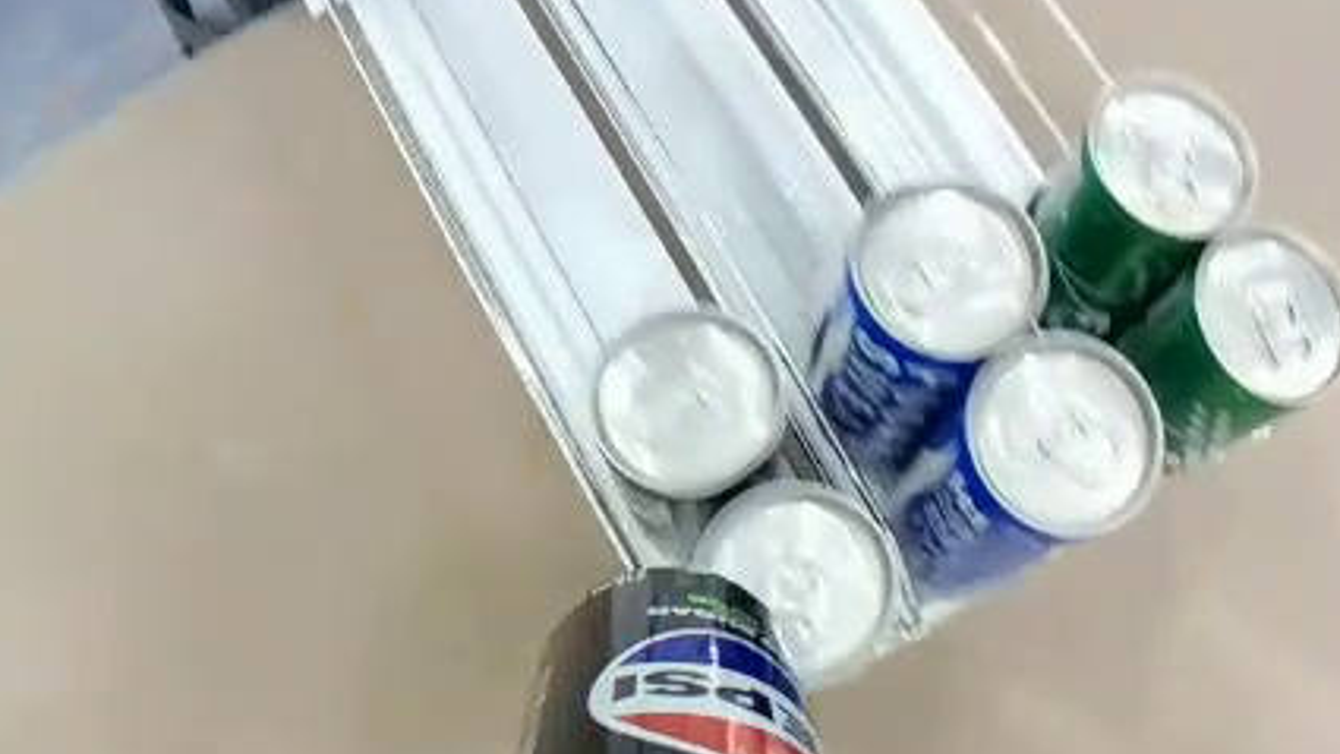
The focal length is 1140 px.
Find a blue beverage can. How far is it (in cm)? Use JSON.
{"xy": [1045, 462], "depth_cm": 27.1}
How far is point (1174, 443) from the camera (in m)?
0.33
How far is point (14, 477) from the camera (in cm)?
43.0
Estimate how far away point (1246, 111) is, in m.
0.43
